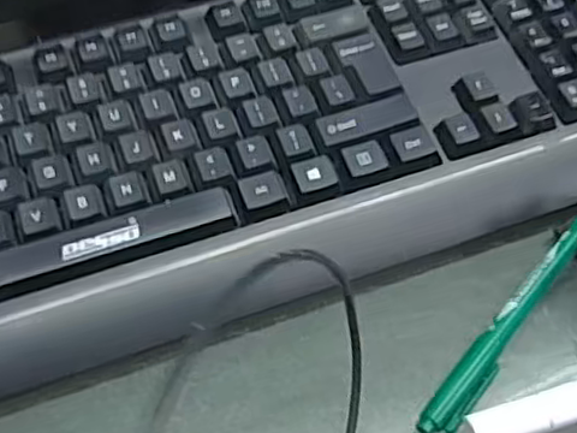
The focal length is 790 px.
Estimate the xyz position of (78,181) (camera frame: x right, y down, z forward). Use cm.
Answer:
(-9.0, -1.5, 33.7)

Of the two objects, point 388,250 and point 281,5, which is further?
point 281,5

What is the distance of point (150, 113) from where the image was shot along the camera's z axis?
0.354 metres

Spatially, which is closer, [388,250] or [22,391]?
[22,391]

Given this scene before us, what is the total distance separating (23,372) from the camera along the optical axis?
0.316m

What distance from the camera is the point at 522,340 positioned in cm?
33.4

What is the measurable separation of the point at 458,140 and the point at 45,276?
189 mm

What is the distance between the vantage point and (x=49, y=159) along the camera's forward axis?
13.39 inches

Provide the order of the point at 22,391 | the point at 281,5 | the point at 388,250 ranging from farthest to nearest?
the point at 281,5, the point at 388,250, the point at 22,391

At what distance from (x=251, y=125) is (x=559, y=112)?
0.147 m

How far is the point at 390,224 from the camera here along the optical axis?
0.348 metres

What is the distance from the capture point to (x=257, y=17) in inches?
15.11

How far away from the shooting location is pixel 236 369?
12.81 inches

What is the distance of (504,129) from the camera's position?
0.362 metres

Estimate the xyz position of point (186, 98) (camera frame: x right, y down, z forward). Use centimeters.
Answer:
(-4.7, -5.4, 35.8)

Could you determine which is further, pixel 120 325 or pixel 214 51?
pixel 214 51

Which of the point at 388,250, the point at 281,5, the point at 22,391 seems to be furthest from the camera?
the point at 281,5

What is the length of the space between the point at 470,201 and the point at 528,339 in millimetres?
64

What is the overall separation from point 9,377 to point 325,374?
125 millimetres

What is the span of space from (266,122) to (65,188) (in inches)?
3.64

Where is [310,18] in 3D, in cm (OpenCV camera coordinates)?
(1.1, -9.8, 38.6)

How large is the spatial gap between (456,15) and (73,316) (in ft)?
0.764

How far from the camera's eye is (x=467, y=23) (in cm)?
39.0
